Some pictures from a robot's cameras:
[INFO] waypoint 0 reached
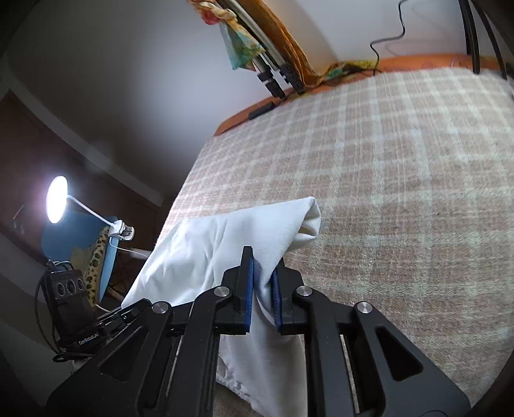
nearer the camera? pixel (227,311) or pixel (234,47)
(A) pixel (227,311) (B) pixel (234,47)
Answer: A
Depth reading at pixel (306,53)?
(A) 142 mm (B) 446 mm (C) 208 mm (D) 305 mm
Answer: D
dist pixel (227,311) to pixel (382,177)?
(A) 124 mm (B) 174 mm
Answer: B
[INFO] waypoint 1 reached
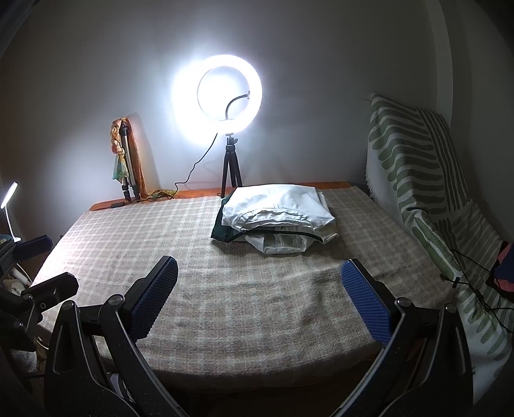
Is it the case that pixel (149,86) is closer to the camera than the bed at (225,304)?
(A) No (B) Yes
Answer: A
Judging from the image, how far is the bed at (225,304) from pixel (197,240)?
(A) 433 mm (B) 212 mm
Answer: B
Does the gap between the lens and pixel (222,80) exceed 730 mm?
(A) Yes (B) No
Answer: B
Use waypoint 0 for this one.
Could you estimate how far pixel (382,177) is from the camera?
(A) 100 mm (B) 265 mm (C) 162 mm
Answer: C
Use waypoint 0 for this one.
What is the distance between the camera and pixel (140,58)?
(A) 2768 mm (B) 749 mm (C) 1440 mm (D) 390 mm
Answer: D
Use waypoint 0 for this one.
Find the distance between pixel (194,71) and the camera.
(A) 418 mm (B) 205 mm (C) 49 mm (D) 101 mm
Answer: A
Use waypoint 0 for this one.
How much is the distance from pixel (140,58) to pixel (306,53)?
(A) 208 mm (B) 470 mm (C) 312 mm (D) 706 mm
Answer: B
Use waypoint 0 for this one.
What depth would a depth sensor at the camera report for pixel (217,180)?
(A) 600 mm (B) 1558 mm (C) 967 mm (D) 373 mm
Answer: D
